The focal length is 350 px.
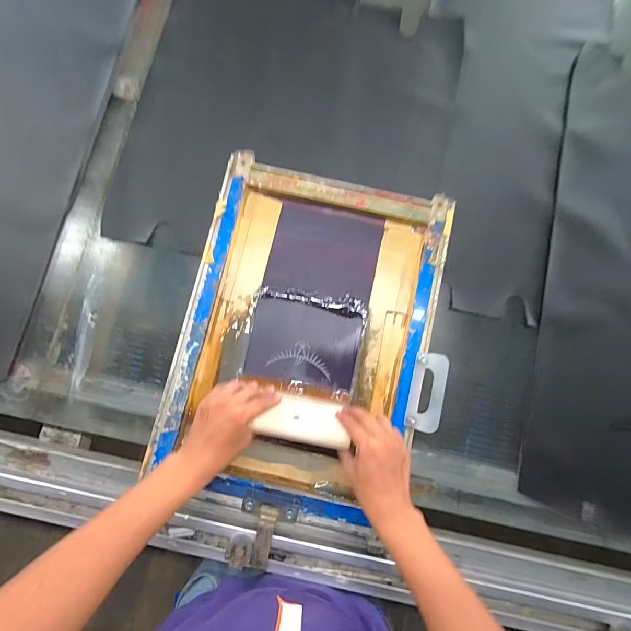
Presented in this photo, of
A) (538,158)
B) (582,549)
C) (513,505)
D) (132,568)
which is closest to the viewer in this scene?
(513,505)

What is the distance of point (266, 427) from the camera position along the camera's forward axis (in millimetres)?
474

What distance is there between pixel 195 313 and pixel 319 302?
207 mm

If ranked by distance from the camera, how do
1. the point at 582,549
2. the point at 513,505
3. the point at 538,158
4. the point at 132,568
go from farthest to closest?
the point at 132,568 → the point at 582,549 → the point at 538,158 → the point at 513,505

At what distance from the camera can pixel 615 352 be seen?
62.8cm

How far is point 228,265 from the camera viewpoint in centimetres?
60.9

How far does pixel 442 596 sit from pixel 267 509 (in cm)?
26.3

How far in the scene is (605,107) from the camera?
63.4 cm

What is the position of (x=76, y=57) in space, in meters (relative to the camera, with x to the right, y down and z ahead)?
(-0.431, -0.464, 0.636)

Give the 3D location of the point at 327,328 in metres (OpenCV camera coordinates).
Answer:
(0.020, 0.023, 0.601)

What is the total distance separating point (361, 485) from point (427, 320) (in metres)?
0.279

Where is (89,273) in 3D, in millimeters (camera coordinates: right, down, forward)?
(-385, -71, 602)

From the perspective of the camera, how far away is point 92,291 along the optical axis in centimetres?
59.9

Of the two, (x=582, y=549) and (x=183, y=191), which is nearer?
(x=183, y=191)

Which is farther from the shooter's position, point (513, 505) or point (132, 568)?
point (132, 568)

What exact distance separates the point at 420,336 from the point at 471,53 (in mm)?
515

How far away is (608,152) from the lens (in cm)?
61.5

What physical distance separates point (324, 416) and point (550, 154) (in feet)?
1.991

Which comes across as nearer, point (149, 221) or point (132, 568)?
point (149, 221)

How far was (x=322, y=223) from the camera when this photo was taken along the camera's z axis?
0.623 m

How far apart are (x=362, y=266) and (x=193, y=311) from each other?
0.966ft

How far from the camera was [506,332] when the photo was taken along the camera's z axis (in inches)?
23.47

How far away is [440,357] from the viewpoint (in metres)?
0.540
